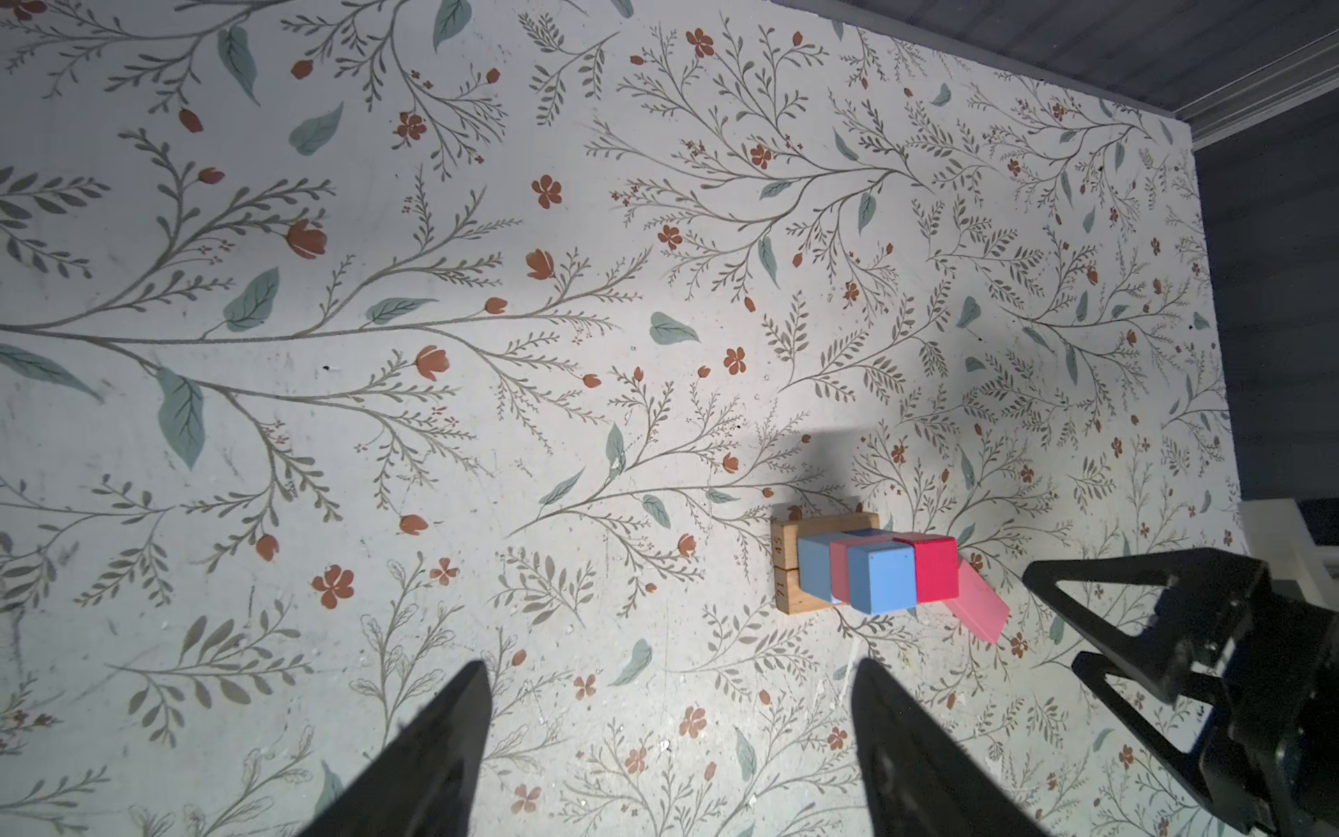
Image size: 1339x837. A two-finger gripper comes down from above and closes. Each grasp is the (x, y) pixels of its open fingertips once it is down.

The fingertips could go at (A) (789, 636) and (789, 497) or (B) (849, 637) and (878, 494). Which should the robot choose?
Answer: B

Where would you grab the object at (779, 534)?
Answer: [[864, 626], [865, 502]]

